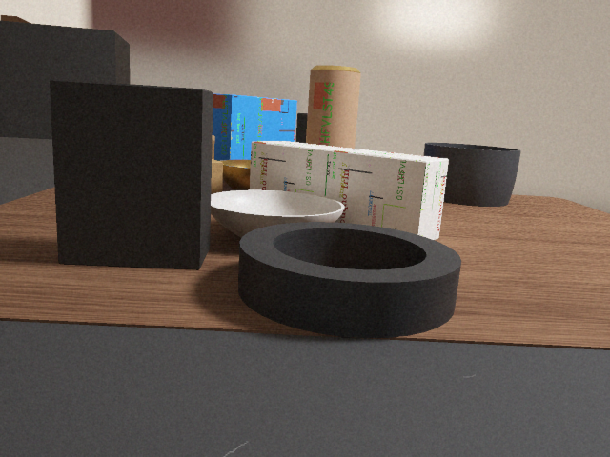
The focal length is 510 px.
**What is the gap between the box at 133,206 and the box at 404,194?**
105mm

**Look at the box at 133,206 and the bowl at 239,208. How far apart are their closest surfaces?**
5mm

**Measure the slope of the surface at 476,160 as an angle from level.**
89 deg

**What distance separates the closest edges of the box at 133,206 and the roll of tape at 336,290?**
26mm

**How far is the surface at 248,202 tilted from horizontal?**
51 deg

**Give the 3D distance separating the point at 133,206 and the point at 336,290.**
126mm

